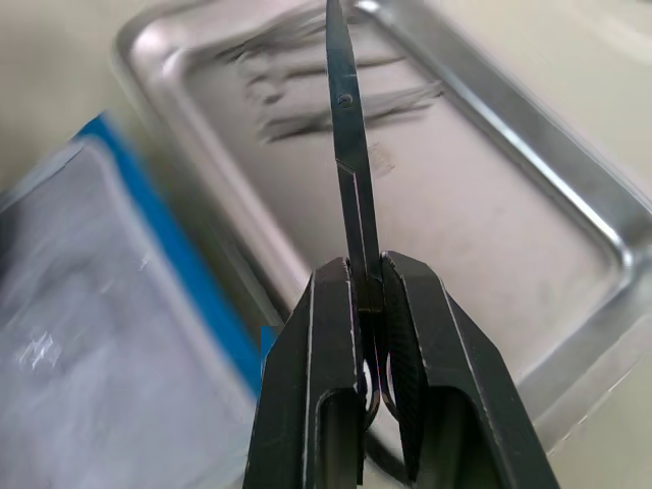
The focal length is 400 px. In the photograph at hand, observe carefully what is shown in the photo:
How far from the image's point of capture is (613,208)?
0.227 metres

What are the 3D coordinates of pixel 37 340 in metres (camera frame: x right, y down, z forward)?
(-0.122, 0.042, 0.168)

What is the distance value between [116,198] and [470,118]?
0.708 feet

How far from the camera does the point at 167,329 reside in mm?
176

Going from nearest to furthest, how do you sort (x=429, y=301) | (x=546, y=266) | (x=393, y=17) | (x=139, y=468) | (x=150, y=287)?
1. (x=429, y=301)
2. (x=139, y=468)
3. (x=150, y=287)
4. (x=546, y=266)
5. (x=393, y=17)

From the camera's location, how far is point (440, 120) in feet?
0.849

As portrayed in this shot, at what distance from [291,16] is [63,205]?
0.624ft

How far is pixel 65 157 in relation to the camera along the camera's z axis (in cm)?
20.3

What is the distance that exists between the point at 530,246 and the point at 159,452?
211mm

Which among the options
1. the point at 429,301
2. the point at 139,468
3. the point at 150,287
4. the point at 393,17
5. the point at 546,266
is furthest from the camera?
the point at 393,17

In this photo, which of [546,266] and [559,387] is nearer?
[559,387]

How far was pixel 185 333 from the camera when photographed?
0.578 feet

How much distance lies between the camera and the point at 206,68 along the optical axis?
0.253m

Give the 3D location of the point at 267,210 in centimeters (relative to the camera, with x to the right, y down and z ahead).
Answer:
(-3.2, -1.7, 22.0)

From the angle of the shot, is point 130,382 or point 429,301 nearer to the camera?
point 429,301

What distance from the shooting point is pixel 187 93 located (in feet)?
0.809

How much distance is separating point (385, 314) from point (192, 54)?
0.774 feet

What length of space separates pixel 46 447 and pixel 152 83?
0.198 meters

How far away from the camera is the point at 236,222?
0.209 meters

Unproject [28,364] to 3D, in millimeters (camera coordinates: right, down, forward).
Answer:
(-123, 51, 163)

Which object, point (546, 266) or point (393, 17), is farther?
point (393, 17)

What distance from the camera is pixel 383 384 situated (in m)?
0.078

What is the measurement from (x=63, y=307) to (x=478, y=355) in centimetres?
18.0
